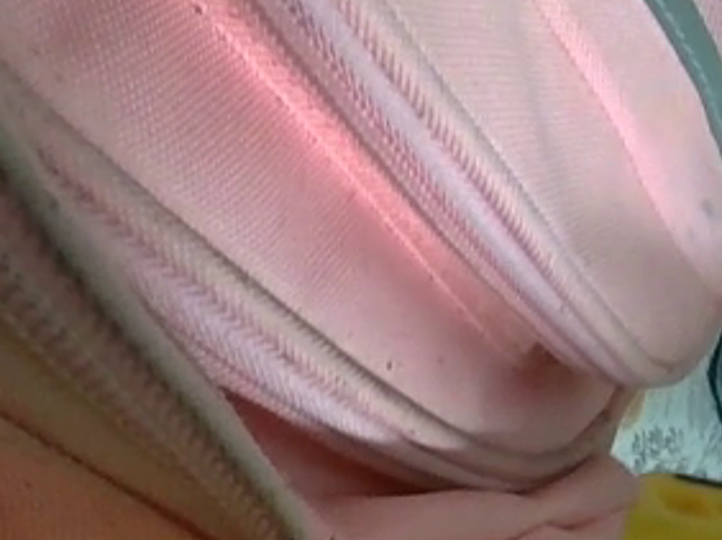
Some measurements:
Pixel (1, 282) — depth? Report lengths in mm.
78 mm
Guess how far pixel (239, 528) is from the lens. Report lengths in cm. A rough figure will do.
9 cm
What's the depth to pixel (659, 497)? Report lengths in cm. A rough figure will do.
21 cm
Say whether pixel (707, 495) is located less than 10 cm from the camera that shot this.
nope
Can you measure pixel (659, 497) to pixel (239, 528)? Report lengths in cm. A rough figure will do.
14 cm
